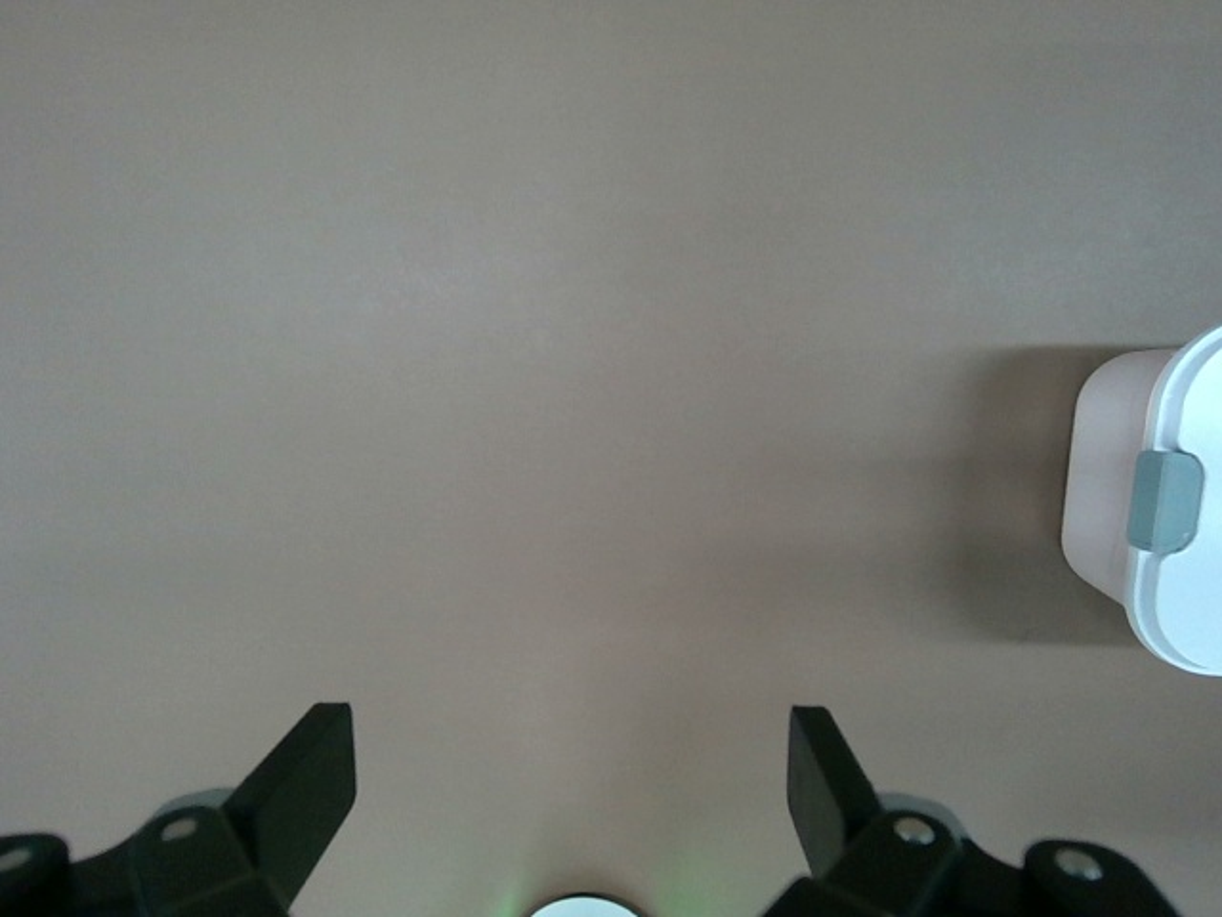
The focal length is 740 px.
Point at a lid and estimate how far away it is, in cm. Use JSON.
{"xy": [1173, 602], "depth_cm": 48.2}
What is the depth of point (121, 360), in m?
0.64
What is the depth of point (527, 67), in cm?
59.5
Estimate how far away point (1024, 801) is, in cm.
67.3
